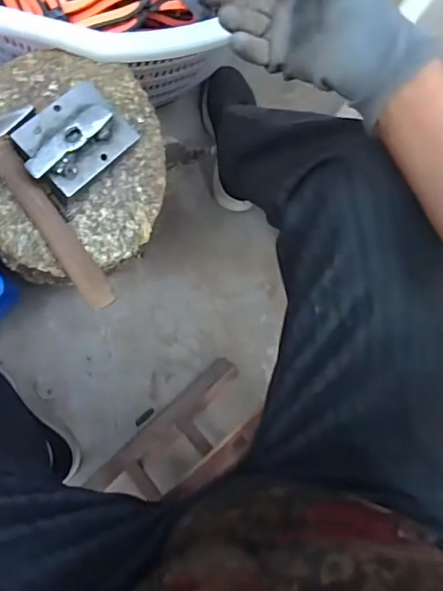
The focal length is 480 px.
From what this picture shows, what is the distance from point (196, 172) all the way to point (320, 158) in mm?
434

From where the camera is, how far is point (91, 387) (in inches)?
29.87

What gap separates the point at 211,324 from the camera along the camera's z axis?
2.718ft

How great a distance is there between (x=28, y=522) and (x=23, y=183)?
278 millimetres

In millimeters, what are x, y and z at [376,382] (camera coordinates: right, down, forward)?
(110, 60, 441)

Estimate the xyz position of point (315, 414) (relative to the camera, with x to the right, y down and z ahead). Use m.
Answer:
(0.066, 0.092, 0.464)

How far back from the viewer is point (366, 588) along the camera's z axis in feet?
0.87

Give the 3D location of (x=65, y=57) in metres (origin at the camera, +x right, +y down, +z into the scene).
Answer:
(-0.166, -0.253, 0.447)

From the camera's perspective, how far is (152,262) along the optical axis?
791mm

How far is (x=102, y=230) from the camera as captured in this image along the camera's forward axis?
452 millimetres

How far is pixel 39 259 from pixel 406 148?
313 millimetres

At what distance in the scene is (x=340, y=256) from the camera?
0.41 metres

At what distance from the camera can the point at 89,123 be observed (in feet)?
1.29

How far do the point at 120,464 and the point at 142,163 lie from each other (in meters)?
0.47

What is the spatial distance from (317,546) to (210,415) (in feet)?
1.77

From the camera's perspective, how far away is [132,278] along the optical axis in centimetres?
77.7

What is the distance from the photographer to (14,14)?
1.406ft
